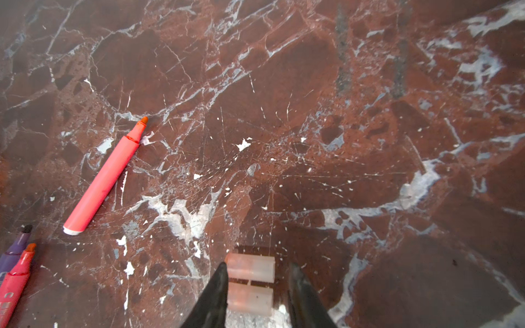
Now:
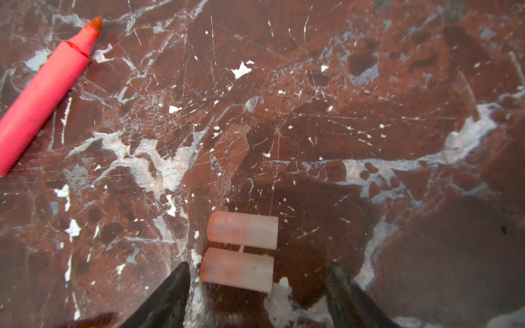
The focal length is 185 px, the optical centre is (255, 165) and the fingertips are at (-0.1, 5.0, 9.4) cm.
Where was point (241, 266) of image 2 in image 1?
[248, 296]
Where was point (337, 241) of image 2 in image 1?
[321, 274]
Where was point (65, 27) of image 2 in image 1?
[122, 121]
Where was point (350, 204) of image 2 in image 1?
[329, 244]
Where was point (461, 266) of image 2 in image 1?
[421, 294]
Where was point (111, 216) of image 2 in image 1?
[155, 258]
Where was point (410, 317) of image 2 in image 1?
out of view
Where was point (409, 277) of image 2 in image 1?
[379, 303]
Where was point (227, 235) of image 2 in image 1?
[238, 271]
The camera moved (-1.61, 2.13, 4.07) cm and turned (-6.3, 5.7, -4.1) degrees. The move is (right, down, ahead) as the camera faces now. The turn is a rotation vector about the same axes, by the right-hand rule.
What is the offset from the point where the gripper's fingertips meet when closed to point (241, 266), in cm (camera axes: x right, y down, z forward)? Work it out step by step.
Match in image 1: (248, 296)
Lens distortion: small
Without the rotation = (248, 296) rotated by (6.3, -5.7, 4.1) degrees = (222, 267)
Shift in x = 222 - 241 = -19 px
Pixels from centre = 222 - 255 = -33 px
Depth = (focal length × move right - pixels from centre × move ahead) / shift = (185 × (-1.61) - (-33) × 4.07) / (-19) = (-297.85 - (-134.31)) / (-19) = -163.54 / (-19) = 8.6 cm
Right of the camera ≈ -0.7 cm
Down from the camera ≈ 4.4 cm
From the fingertips = (right, down, depth) - fingertips = (-0.7, 4.4, 8.6) - (-0.1, 5.0, 9.4) = (-0.6, -0.6, -0.8) cm
Between the fingers? yes
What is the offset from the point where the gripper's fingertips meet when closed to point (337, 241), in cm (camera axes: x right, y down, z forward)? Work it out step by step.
Match in image 1: (321, 274)
Lens distortion: small
Without the rotation = (321, 274) rotated by (6.3, -5.7, 4.1) degrees = (291, 249)
Shift in x = 291 - 337 = -46 px
Pixels from centre = 291 - 255 = 36 px
Depth = (focal length × move right - pixels from centre × move ahead) / shift = (185 × (-1.61) - 36 × 4.07) / (-46) = (-297.85 - 146.52) / (-46) = -444.37 / (-46) = 9.7 cm
Right of the camera ≈ 4.3 cm
Down from the camera ≈ 3.7 cm
From the fingertips = (right, down, depth) - fingertips = (4.3, 3.7, 9.7) - (-0.1, 5.0, 9.4) = (4.4, -1.3, 0.3) cm
Between the fingers? maybe
